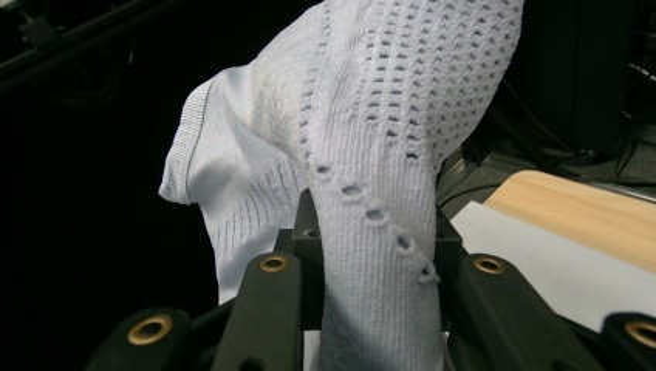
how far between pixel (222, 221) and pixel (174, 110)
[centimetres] Approximately 71.9 centimetres
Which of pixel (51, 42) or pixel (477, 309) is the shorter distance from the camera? Pixel (477, 309)
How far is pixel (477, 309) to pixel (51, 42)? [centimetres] Approximately 79.5 centimetres
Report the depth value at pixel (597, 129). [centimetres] Approximately 114.0 centimetres
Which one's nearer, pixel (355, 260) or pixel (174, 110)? Pixel (355, 260)
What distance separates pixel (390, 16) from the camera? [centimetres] Approximately 7.6 centimetres
